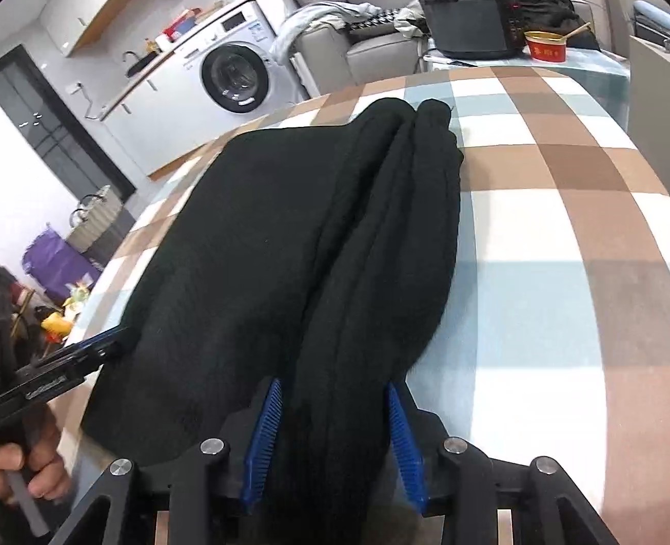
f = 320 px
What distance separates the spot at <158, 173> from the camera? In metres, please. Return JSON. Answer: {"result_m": 2.775}
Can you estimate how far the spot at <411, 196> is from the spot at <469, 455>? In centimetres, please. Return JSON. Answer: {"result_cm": 16.3}
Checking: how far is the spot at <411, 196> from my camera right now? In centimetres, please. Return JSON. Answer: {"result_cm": 19.8}
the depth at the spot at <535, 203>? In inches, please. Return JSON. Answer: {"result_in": 7.5}
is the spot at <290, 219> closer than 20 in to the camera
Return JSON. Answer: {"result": true}
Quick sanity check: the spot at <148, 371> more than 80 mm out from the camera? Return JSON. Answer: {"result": true}
